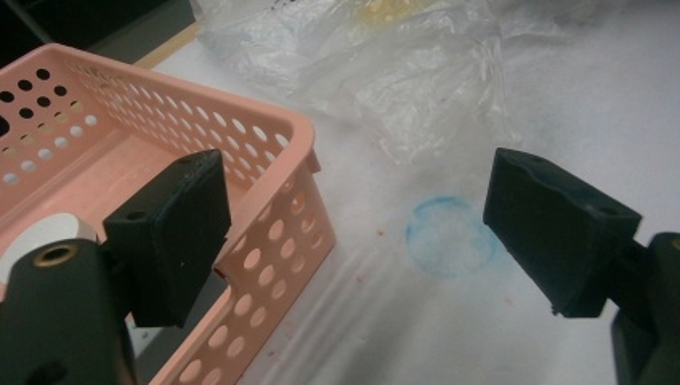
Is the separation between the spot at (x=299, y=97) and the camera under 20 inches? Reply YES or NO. YES
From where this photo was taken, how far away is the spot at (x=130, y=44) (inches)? The spot at (x=130, y=44) sits about 59.1 inches away.
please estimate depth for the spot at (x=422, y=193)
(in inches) 8.1 inches, roughly.
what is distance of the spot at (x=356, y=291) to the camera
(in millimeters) Maybe 178 millimeters.
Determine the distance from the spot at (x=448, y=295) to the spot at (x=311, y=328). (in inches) It's about 2.7 inches.
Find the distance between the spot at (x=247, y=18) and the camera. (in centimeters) That's 35.7 centimeters.
